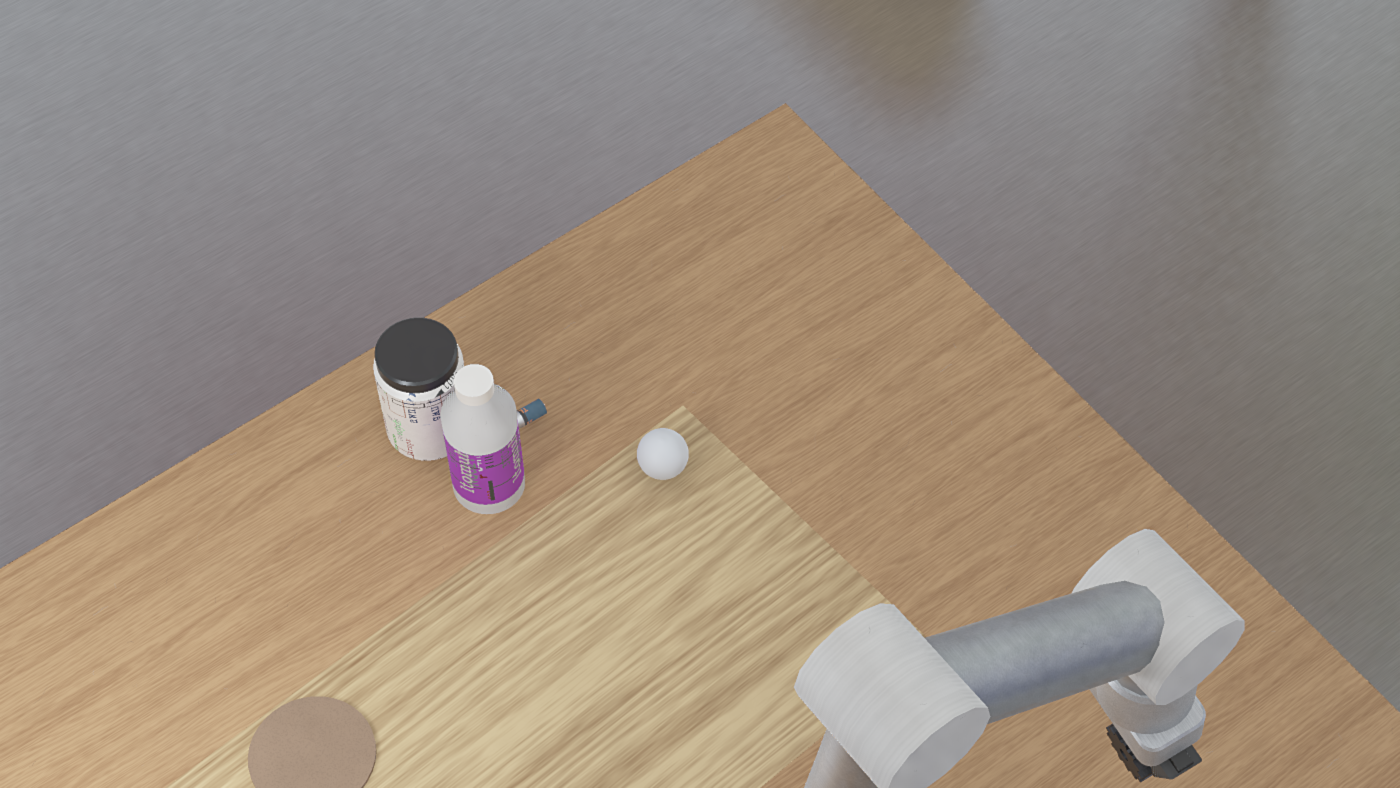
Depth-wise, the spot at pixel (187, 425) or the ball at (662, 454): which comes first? The ball at (662, 454) is nearer.
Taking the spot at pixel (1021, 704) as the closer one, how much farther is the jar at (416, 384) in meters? By about 0.57 m.
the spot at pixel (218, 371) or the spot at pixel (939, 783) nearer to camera Looks like the spot at pixel (939, 783).
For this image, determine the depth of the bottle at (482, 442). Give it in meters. Depth: 1.91 m.
